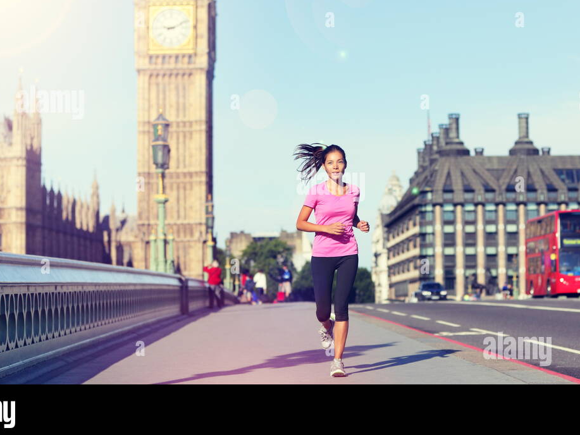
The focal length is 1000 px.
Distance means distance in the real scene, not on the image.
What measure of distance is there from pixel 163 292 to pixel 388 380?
519 inches

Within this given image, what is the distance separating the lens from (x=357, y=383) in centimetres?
738

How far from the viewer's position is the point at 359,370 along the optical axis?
8.60m

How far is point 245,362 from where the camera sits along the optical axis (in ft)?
31.8

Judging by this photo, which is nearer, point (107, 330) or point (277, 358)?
point (277, 358)

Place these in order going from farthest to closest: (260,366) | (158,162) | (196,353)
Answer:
(158,162), (196,353), (260,366)

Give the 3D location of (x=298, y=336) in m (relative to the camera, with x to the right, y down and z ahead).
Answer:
(0.13, 1.69, 14.18)

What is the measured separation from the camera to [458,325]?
1641cm

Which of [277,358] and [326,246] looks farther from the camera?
[277,358]

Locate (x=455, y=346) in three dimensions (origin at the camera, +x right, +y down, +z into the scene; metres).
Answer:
(1.90, 1.48, 11.36)

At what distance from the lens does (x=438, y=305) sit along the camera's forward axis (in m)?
29.4

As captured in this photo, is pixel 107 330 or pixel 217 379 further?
pixel 107 330

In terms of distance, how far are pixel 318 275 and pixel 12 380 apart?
255 centimetres

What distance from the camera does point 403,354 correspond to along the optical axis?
33.9ft

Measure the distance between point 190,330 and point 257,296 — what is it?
30334 mm

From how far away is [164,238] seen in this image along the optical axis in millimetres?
26755

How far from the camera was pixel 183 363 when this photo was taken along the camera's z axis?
31.9 ft

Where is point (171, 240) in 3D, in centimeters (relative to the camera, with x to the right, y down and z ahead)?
(-392, 77, 3328)

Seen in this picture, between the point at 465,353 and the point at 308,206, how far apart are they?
10.3 ft

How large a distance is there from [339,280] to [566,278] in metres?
31.6

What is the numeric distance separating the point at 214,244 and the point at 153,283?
59348 mm
